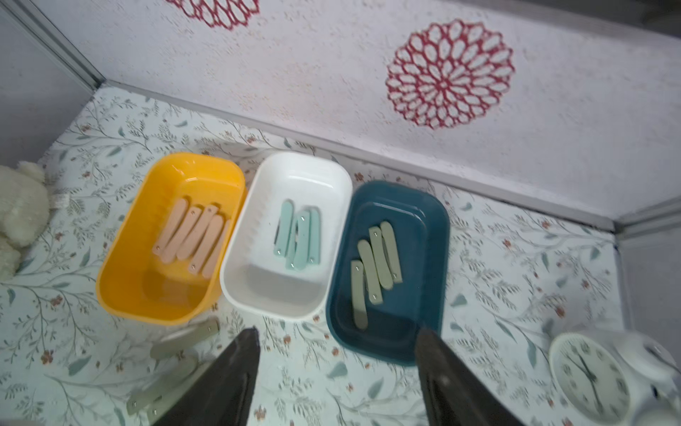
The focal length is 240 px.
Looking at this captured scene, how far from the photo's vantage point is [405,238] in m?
0.438

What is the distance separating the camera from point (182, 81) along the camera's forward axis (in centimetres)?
50.0

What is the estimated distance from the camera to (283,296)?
0.400 metres

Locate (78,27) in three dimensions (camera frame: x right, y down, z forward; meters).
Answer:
(-0.491, -0.319, 0.449)

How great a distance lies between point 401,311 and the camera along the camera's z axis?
39.6cm

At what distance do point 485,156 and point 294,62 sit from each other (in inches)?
15.00

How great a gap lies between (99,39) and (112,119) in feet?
0.454

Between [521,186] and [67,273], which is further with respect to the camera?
[521,186]

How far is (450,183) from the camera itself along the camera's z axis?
0.498 meters

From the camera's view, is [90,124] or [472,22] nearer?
[472,22]

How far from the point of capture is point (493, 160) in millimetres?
458

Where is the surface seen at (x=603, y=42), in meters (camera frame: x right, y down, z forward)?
(0.293, -0.170, 0.260)

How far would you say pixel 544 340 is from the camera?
1.294 feet

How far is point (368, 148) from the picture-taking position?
1.704 feet

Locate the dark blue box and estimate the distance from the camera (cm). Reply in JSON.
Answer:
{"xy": [435, 228], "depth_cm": 41.9}

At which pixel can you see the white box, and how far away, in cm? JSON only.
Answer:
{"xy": [254, 185], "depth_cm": 39.5}

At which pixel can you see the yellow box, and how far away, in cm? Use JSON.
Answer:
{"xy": [121, 258], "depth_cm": 37.1}

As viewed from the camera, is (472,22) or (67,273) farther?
(67,273)

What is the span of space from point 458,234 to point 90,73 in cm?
86.6

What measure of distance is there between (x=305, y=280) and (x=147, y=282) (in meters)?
0.263
